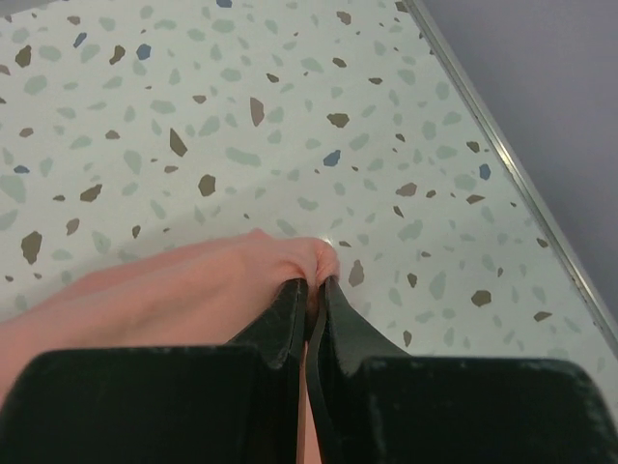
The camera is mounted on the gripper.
Input: Estimate how far from the lens point [483, 306] is.
(a) 15.4 centimetres
(b) 33.1 centimetres
Output: (b)
Input: From where the camera sits, does point [41, 414] lie nearer than point [2, 132]?
(a) Yes
(b) No
Output: (a)
Input: In this picture, how far from the camera is point [332, 21]?
(a) 51.3 centimetres
(b) 36.4 centimetres
(c) 102.0 centimetres
(d) 72.4 centimetres
Output: (b)
Input: Estimate how far from the lens point [180, 41] is.
(a) 33.9 centimetres
(b) 12.4 centimetres
(c) 20.5 centimetres
Output: (a)
Input: Q: distance between point [332, 21] and point [180, 41]?
(a) 8.9 centimetres
(b) 5.5 centimetres
(c) 23.4 centimetres
(d) 14.4 centimetres
Output: (d)
